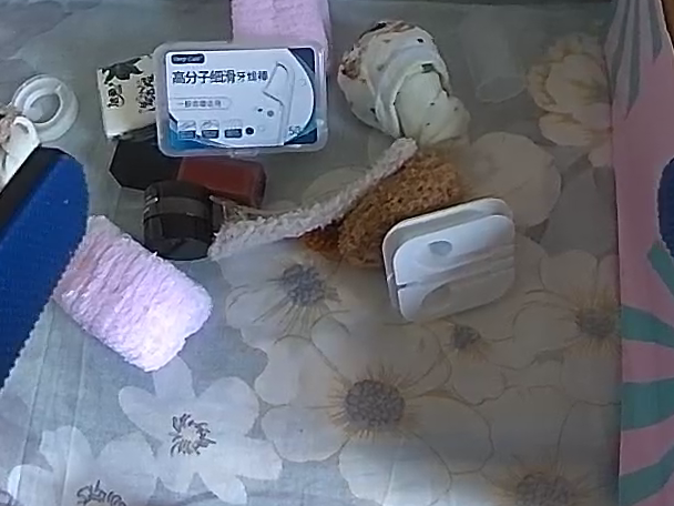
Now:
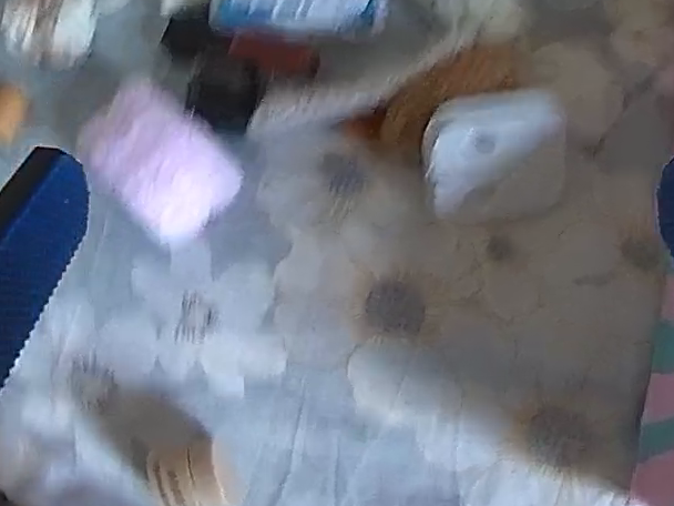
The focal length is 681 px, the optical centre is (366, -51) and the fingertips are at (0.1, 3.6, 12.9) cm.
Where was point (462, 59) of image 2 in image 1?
[408, 169]
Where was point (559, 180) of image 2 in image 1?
[510, 268]
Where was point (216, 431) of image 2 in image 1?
out of view
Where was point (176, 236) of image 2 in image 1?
[157, 361]
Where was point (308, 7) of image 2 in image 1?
[251, 128]
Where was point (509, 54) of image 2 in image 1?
[450, 157]
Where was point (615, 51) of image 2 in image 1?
[547, 136]
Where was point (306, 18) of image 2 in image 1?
[250, 137]
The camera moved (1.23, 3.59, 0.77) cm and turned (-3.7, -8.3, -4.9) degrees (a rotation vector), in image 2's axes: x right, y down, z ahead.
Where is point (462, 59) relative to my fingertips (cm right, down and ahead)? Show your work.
In image 1: (408, 169)
Lens distortion: too large to triangulate
Depth by eye ≈ 28.7 cm
Right of the camera = (x - centre x) × depth / focal length = (462 - 366) × 28.7 / 681 = 4.0 cm
Down from the camera = (y - centre y) × depth / focal length = (59 - (-51)) × 28.7 / 681 = 4.6 cm
From the fingertips = (right, down, depth) - fingertips = (4.0, 4.6, 28.7) - (0.1, 3.6, 12.9) = (3.9, 1.0, 15.8) cm
Would closing now pinch that exact spot? no
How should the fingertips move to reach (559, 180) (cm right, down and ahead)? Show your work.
In image 1: (510, 268)
Lens distortion: too large to triangulate
Depth by eye ≈ 26.7 cm
Right of the camera ≈ 8.1 cm
Down from the camera ≈ 9.7 cm
From the fingertips = (right, down, depth) - fingertips = (8.1, 9.7, 26.7) - (0.1, 3.6, 12.9) = (8.0, 6.1, 13.8) cm
Would closing now pinch that exact spot? no
